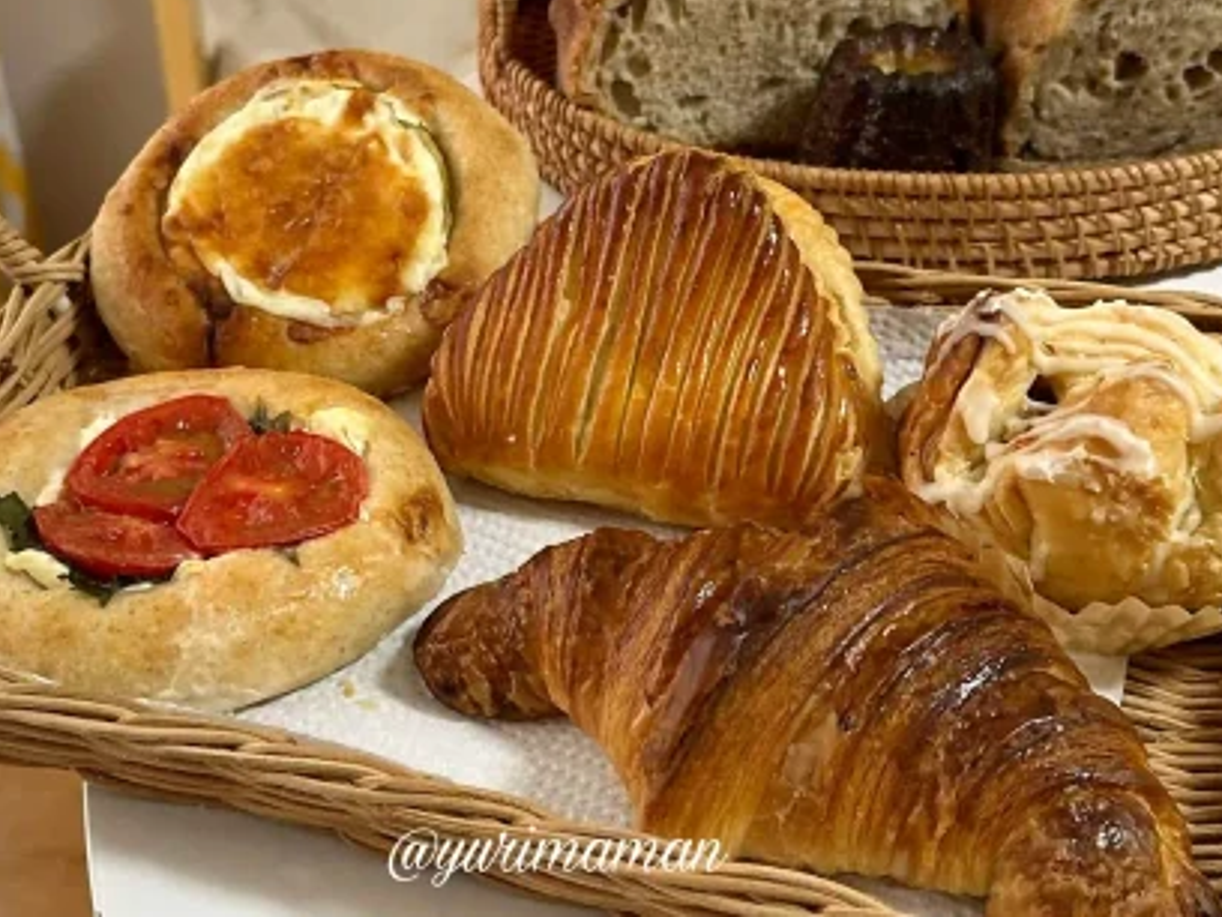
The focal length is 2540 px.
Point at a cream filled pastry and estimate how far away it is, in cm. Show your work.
Location: (312, 220)
Endpoints: (94, 283), (531, 157)
Apparent size = √((531 − 94)² + (283 − 157)²) = 455 px
Actual size ≈ 10.3 cm
Depth = focal length × actual size ÷ apparent size = 2540 × 10.3 ÷ 455 = 57.5 cm
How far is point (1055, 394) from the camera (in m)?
0.51
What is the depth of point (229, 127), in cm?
59.3
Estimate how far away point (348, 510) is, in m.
0.50
